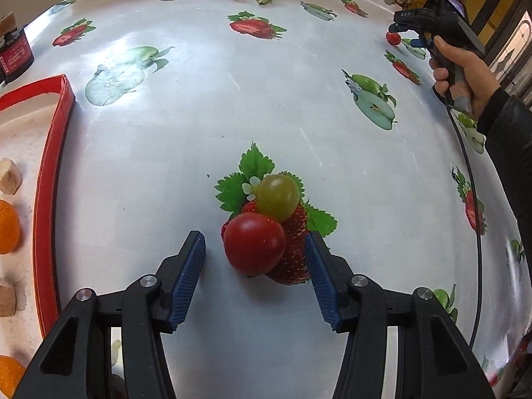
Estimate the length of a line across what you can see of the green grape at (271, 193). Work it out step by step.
Real size ≈ 2.6 cm
Opposite edges: (256, 186), (297, 205)
Apparent size = sqrt((297 - 256)^2 + (205 - 186)^2) = 45 px
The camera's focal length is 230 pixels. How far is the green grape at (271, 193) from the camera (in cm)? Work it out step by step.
Depth = focal length * real size / apparent size = 230 * 2.6 / 45 = 13.3 cm
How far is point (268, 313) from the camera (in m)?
0.113
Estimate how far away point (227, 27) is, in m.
0.245
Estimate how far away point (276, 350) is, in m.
0.103
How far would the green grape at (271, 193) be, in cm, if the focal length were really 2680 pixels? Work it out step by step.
Depth = focal length * real size / apparent size = 2680 * 2.6 / 45 = 154.8 cm
